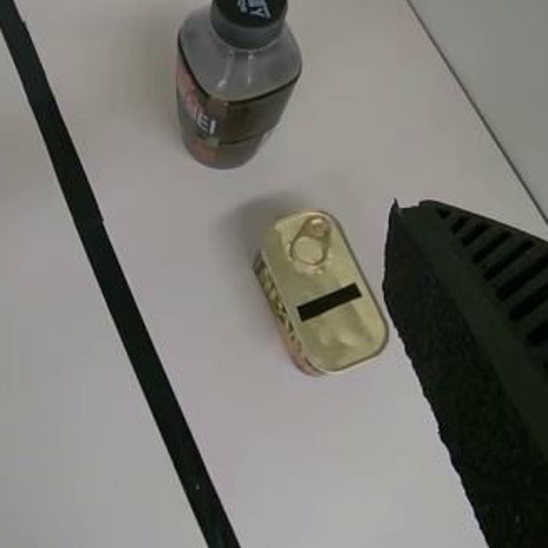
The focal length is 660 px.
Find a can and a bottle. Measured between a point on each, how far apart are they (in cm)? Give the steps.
Can: at (329, 315), depth ≈ 40.6 cm
Bottle: at (238, 54), depth ≈ 35.8 cm
Gap in the image plane ≈ 16.3 cm
Depth gap = 40.6 - 35.8 = 4.8 cm
Straight-line distance = sqrt(gap in the image plane^2 + depth gap^2) = sqrt(16.3^2 + 4.8^2) = 17.0 cm
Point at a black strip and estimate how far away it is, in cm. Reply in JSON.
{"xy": [71, 176], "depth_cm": 47.4}
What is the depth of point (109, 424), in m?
0.416
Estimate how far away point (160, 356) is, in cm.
43.4
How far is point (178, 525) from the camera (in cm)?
39.8
